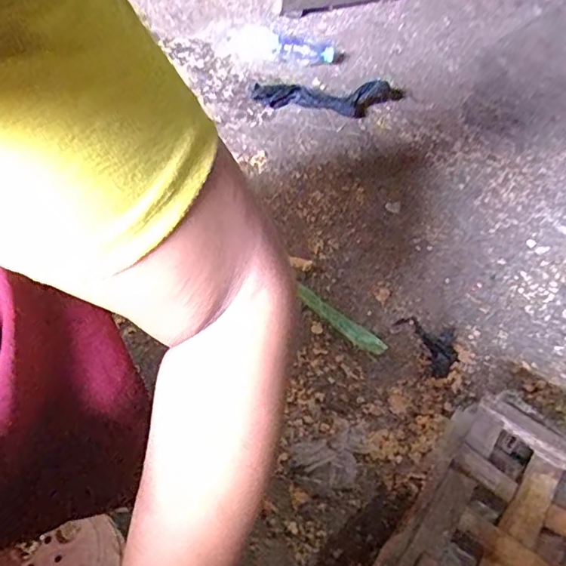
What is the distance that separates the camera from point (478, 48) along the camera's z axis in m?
1.31

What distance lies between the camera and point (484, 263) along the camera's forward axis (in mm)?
897

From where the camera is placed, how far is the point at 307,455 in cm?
63.1

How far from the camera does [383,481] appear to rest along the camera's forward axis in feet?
2.07

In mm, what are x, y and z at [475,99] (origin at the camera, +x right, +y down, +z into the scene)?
(424, -402, 1209)

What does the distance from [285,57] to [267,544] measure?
3.267ft

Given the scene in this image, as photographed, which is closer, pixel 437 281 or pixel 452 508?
pixel 452 508

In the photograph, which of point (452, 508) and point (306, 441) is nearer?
point (452, 508)

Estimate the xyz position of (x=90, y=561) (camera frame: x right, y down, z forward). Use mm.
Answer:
(-161, 233, 461)

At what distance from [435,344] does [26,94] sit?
26.89 inches

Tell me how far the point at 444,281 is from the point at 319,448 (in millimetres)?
358

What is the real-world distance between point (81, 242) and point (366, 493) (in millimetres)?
512

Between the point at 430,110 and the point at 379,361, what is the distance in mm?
727

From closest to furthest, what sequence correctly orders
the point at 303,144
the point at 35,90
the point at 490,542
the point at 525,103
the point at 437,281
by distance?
the point at 35,90 < the point at 490,542 < the point at 437,281 < the point at 303,144 < the point at 525,103

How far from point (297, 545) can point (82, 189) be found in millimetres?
490

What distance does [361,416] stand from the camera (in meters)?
0.68

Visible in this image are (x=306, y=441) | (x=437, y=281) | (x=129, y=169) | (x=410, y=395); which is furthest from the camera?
(x=437, y=281)

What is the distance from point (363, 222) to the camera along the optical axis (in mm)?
914

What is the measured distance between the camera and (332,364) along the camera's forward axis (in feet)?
2.36

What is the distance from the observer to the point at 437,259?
888 millimetres

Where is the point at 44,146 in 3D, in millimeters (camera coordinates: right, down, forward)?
(-77, -45, 179)

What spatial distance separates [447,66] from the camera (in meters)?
1.30

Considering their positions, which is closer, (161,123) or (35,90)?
(35,90)
